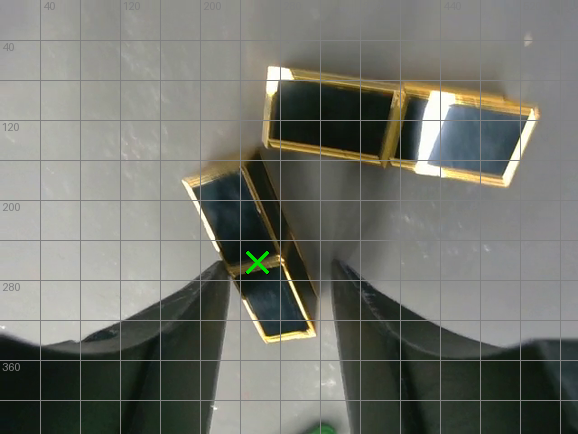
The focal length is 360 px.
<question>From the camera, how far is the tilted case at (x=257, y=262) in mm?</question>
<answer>130</answer>
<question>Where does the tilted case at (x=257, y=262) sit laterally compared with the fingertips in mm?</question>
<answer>left by 8</answer>
